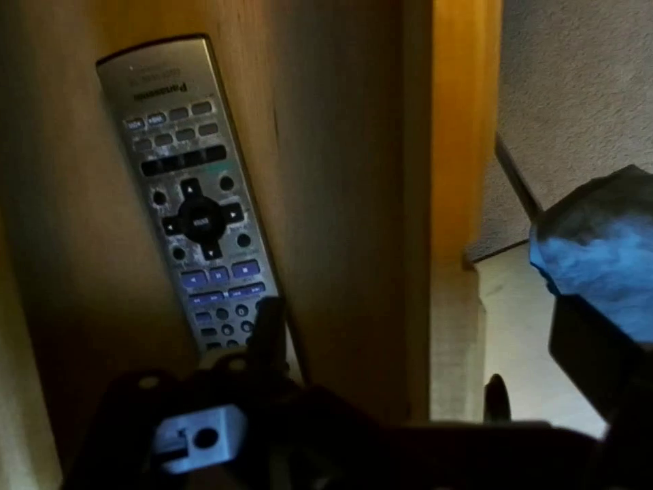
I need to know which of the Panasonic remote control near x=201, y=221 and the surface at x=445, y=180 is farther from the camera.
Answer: The Panasonic remote control near x=201, y=221
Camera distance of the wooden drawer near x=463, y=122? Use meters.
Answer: 0.119 meters
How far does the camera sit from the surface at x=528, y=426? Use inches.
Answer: 3.8 inches
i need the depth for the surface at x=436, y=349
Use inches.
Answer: 5.4 inches
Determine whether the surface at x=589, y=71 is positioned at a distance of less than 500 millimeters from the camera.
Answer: No
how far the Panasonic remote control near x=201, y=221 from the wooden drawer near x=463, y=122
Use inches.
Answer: 5.7 inches
